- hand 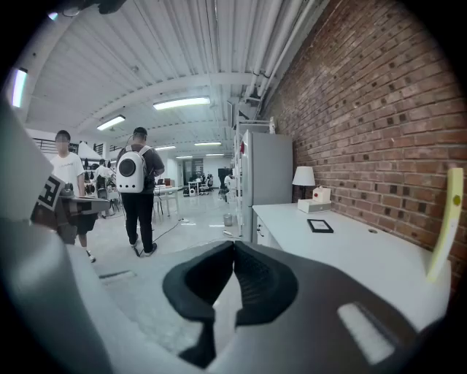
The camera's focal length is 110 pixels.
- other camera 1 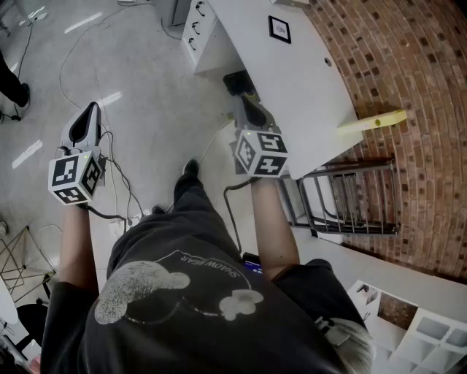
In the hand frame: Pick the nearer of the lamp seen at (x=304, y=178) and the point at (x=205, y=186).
The lamp seen at (x=304, y=178)
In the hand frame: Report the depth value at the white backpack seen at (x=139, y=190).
0.90 m
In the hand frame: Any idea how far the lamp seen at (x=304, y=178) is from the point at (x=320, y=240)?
0.62 m
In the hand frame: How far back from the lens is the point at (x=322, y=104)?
0.66 m
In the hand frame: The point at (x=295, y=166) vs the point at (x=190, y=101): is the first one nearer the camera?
Yes
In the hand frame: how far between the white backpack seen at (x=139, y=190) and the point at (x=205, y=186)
3.27 m
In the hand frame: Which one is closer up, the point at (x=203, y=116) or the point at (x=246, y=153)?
The point at (x=246, y=153)
